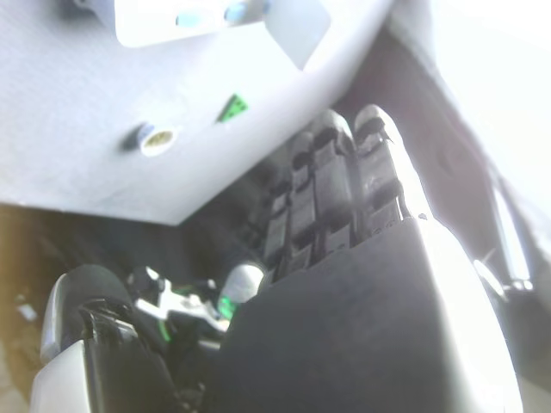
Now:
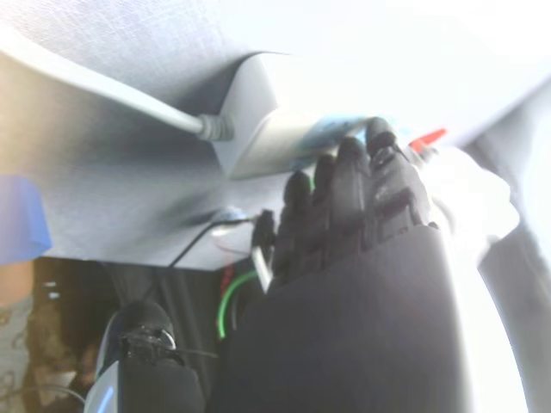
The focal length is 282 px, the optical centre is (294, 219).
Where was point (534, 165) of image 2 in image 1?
[439, 33]
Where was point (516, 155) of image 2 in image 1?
[422, 28]
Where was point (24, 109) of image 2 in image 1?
out of view
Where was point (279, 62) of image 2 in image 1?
out of view
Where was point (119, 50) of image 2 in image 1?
out of view
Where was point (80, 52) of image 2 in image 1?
out of view
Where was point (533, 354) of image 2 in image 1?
[473, 208]
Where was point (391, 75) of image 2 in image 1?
out of view
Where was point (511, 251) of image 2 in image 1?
[439, 126]
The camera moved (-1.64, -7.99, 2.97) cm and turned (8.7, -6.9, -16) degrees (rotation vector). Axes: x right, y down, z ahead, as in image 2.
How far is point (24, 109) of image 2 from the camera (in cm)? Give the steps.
In image 1: out of view, so can't triangulate
Depth ≈ 10.3 cm
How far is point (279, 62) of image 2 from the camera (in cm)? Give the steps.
In image 1: out of view, so can't triangulate
Depth ≈ 12.9 cm
